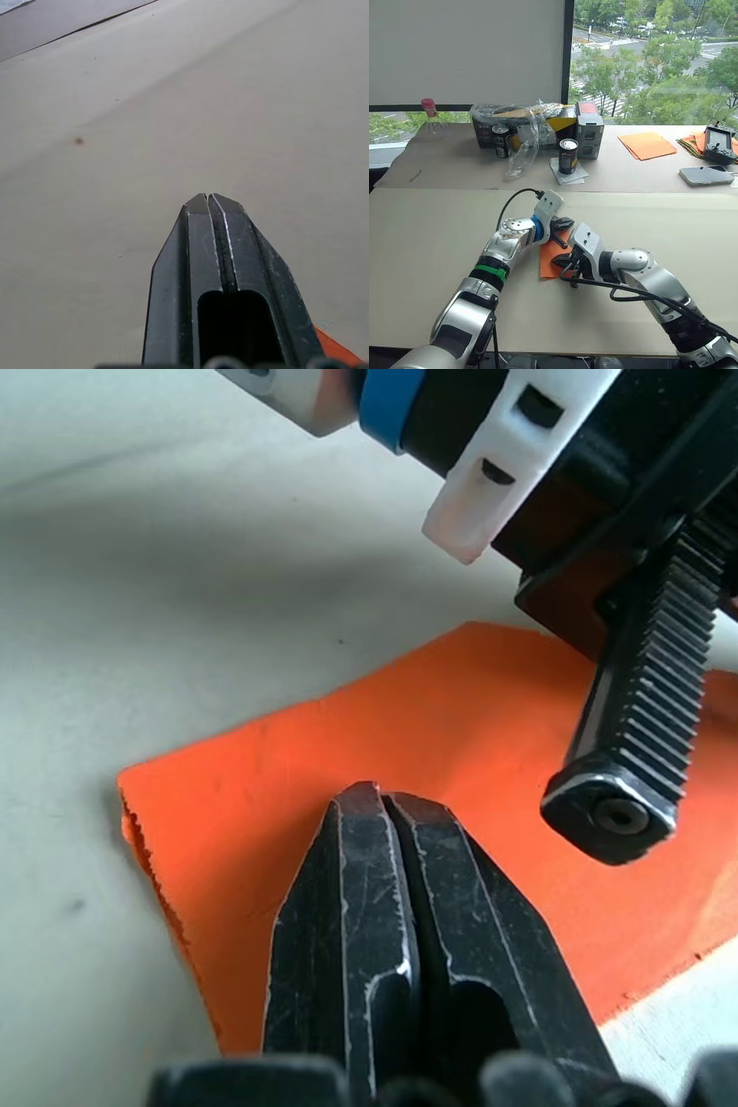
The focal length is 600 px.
What's the range from the camera to the paper seen at 466,755?
A: 0.061 metres
B: 0.111 metres
C: 0.201 metres
B
Compare the spot at pixel 647,821 with the spot at pixel 113,567: which one is closer to the camera?
A: the spot at pixel 113,567
B: the spot at pixel 647,821
B
Depth estimate for the spot at pixel 678,913, please.
A: 0.096 metres
B: 0.063 metres
A
